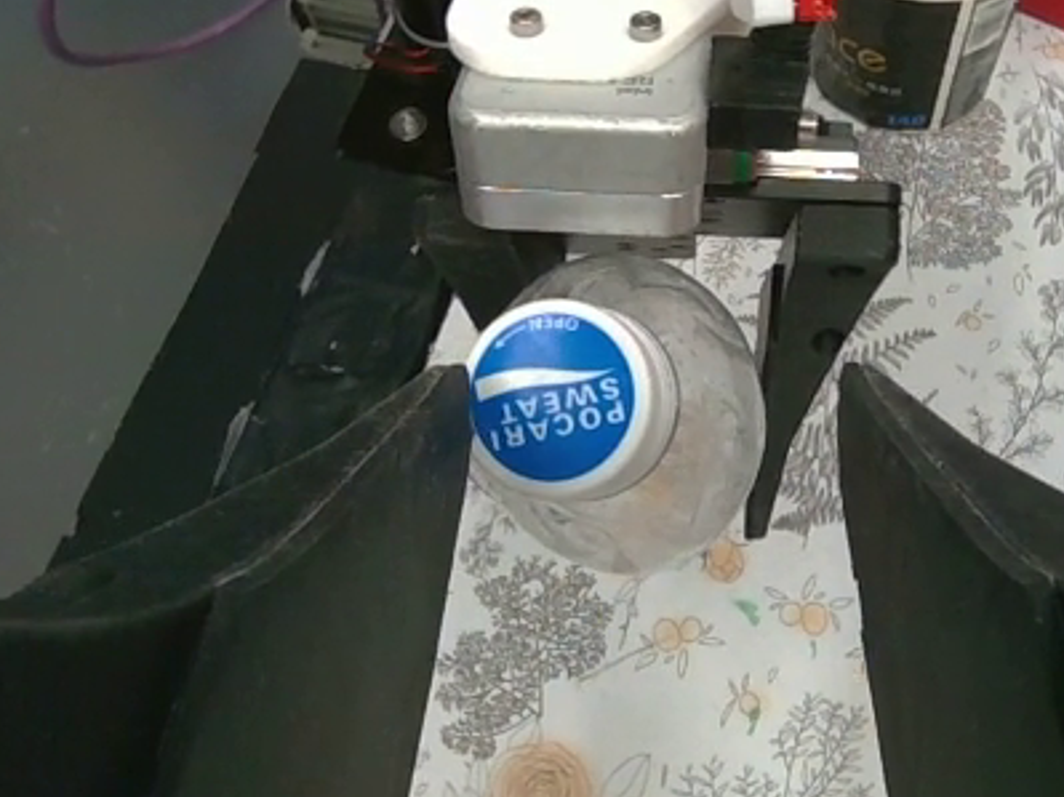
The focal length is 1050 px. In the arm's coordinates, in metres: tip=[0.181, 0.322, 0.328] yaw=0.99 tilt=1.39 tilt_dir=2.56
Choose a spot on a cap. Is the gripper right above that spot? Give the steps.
Cap: pixel (574, 390)
Spot straight below the gripper: (652, 398)
Gap right in the picture: about -0.012 m
Gap up in the picture: about 0.000 m
Picture right, in the arm's axes = (cos(yaw), sin(yaw)) = (cos(0.99), sin(0.99)) = (0.549, 0.836)
Picture up, in the arm's axes = (-sin(yaw), cos(yaw)) = (-0.836, 0.549)
Move = gap right * picture right + gap up * picture up = -0.012 * (0.549, 0.836) + 0.000 * (-0.836, 0.549) = (-0.007, -0.010) m
New position = tip + move = (0.181, 0.322) + (-0.007, -0.010) = (0.174, 0.312) m
Distance to move = sqrt((-0.007)^2 + (-0.010)^2) = 0.012 m
Lined up (within 0.02 m)? 0.012 < 0.02, so yes
